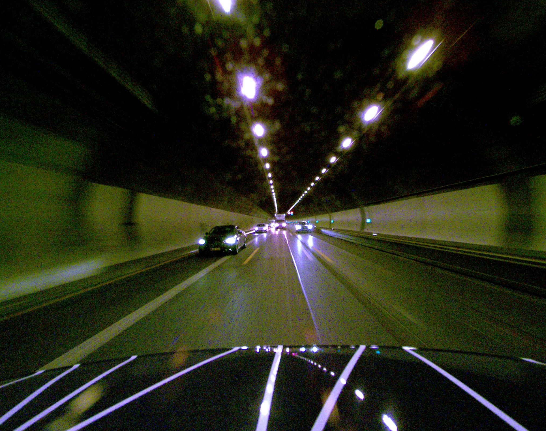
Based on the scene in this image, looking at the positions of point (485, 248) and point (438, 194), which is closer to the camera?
point (485, 248)

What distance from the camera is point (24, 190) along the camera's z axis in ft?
19.6

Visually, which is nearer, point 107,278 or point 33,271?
point 33,271

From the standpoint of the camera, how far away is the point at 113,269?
9.03 m

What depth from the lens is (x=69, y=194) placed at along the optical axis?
7165mm

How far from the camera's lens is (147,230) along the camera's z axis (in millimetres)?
12140

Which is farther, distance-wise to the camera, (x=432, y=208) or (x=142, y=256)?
(x=432, y=208)

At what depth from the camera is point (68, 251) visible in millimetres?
7031

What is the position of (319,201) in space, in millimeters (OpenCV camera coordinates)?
(9954, -2927, 50951)

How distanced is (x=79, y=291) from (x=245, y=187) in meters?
23.9

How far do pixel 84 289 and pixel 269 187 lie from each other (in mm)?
35701

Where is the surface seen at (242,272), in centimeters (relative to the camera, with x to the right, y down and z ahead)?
(-102, 194, 824)

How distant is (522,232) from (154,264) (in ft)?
51.0

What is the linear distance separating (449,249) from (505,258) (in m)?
3.18

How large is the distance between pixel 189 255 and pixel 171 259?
68.2 inches

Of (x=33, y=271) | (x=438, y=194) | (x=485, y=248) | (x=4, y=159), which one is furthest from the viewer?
(x=438, y=194)

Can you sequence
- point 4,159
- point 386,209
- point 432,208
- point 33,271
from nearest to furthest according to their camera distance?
point 4,159, point 33,271, point 432,208, point 386,209

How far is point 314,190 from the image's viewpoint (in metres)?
44.1

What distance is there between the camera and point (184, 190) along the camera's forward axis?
51.4ft

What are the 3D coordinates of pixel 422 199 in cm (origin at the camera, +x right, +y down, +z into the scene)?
(1066, -115, 1703)

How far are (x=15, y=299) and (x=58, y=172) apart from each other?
3.25m

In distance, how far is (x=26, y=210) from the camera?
6036 mm

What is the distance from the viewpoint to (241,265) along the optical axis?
9.58 metres
